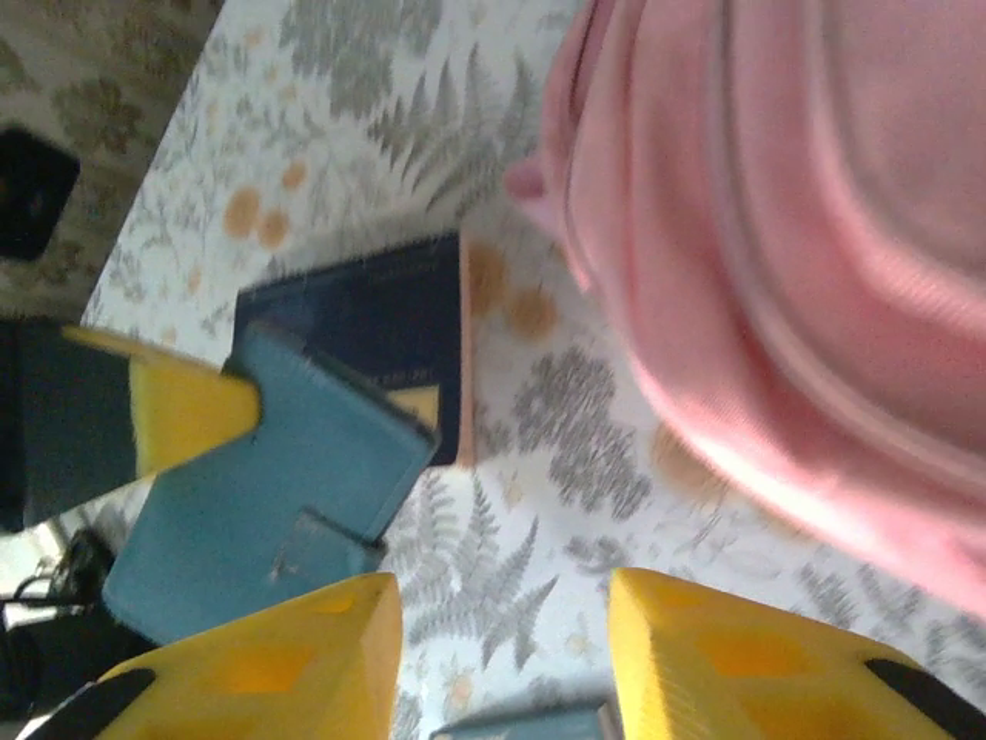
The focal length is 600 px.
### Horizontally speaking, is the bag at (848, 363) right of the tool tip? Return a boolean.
true

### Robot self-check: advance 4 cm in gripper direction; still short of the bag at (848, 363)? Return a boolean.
true

